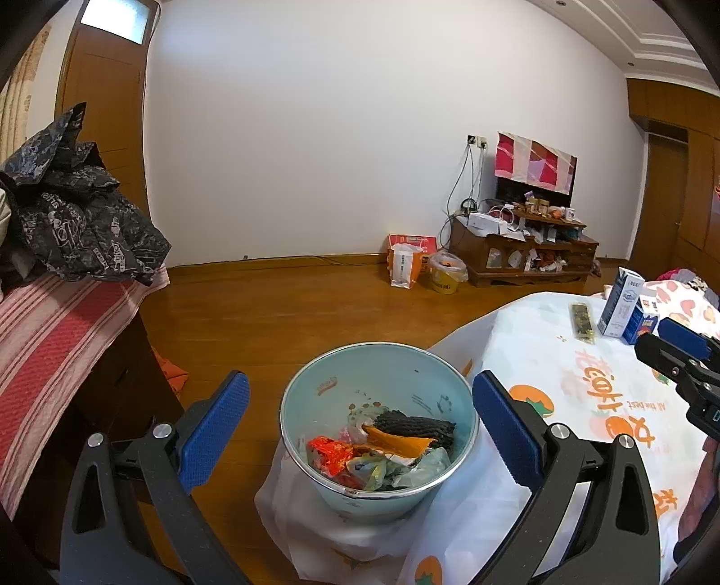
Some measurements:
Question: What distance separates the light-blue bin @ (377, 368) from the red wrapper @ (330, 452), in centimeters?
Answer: 14.0 cm

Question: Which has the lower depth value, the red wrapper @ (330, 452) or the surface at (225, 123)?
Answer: the red wrapper @ (330, 452)

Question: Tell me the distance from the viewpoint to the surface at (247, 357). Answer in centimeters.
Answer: 121.5 cm

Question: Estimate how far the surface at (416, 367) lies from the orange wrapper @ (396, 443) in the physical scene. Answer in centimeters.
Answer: 11.7 cm

